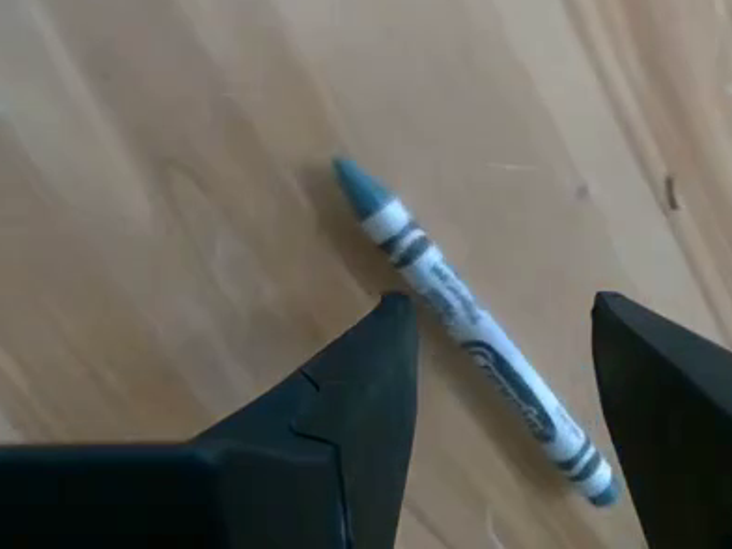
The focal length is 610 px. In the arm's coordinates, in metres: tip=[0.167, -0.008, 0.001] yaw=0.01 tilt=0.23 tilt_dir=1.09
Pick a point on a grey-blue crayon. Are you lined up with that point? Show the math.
Grey-blue crayon: pixel (471, 331)
Spot straight below the gripper: (499, 288)
Gap right in the picture ≈ -0.006 m
Gap up in the picture ≈ -0.008 m
Picture right, in the arm's axes = (cos(yaw), sin(yaw)) = (cos(0.01), sin(0.01)) = (1.000, 0.010)
Picture up, in the arm's axes = (-sin(yaw), cos(yaw)) = (-0.010, 1.000)
Move = gap right · picture right + gap up · picture up = -0.006 · (1.000, 0.010) + (-0.008) · (-0.010, 1.000) = (-0.006, -0.008) m
Goal = tip + move = (0.167, -0.008) + (-0.006, -0.008) = (0.161, -0.016) m
Distance to move = √((-0.006)² + (-0.008)²) = 0.010 m
Lined up (within 0.02 m)? 0.010 < 0.02, so yes
